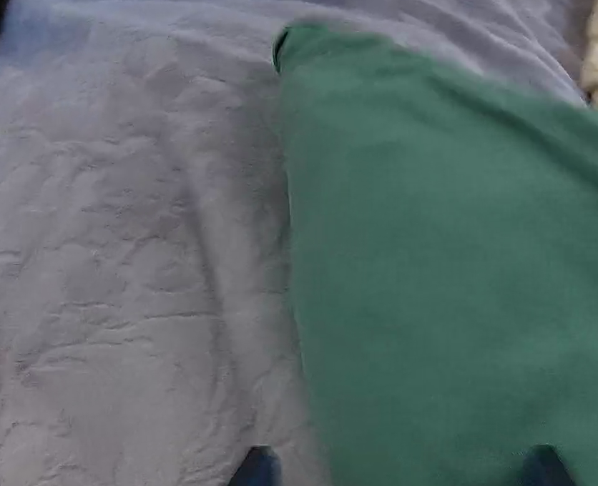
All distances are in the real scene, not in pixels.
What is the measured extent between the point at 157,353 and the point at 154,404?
22 mm

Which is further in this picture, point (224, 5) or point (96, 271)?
point (224, 5)

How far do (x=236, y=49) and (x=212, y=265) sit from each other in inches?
8.86

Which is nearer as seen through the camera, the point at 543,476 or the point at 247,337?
the point at 543,476

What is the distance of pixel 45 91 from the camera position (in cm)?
32.7

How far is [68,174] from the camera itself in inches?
10.17

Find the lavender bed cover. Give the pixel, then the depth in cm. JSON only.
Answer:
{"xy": [75, 277], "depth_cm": 19.8}

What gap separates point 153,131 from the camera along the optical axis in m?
0.274

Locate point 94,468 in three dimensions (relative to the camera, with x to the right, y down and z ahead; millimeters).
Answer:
(-85, 81, 145)

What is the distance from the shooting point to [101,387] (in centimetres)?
16.5

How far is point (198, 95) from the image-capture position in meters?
0.297

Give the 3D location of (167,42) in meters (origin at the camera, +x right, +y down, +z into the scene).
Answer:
(-0.124, -0.183, 0.361)

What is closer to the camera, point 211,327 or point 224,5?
point 211,327

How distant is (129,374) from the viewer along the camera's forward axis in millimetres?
168

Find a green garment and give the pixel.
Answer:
(505,293)

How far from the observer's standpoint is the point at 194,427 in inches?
6.13

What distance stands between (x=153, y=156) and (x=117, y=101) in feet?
0.304

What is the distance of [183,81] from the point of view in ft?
1.031

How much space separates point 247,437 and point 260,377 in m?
0.024
